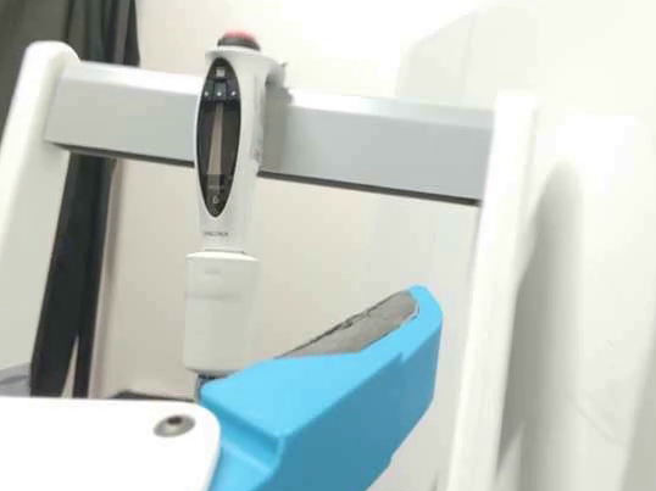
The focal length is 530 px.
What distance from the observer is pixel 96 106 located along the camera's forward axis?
1.023 ft

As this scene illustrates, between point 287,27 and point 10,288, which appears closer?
point 10,288

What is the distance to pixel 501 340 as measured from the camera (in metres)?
0.252

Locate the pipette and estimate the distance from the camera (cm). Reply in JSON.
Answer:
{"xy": [220, 311], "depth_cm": 25.8}

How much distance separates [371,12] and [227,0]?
0.303 metres

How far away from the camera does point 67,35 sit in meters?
1.080

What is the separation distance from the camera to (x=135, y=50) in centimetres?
113.7

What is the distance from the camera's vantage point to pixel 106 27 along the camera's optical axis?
3.649 feet

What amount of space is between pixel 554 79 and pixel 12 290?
1.098 feet

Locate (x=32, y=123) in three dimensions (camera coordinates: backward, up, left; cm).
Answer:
(-31.1, 7.0, 16.8)

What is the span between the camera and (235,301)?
0.850ft

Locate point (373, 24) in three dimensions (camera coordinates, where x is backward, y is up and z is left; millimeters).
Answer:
(-1020, 428, -89)

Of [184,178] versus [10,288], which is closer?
[10,288]

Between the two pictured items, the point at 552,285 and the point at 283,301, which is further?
the point at 283,301

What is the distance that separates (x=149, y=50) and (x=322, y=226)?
534mm

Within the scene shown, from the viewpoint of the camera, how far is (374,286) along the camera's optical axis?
1.824 feet

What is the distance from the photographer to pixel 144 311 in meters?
1.146

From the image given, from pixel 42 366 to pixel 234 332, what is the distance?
102.9 centimetres
